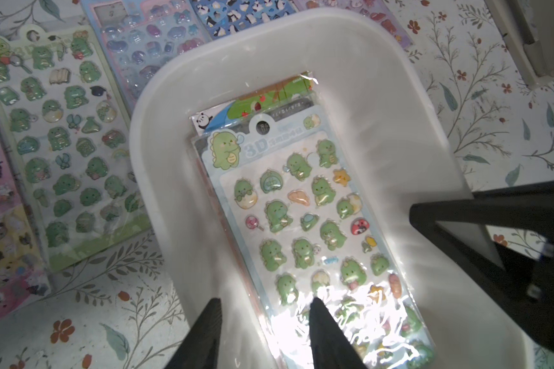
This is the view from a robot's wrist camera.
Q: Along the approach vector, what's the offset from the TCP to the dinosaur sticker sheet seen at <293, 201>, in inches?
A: 2.7
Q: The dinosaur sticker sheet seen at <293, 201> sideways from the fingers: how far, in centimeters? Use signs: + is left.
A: -2.1
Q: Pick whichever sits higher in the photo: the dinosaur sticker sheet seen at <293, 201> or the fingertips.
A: the dinosaur sticker sheet seen at <293, 201>
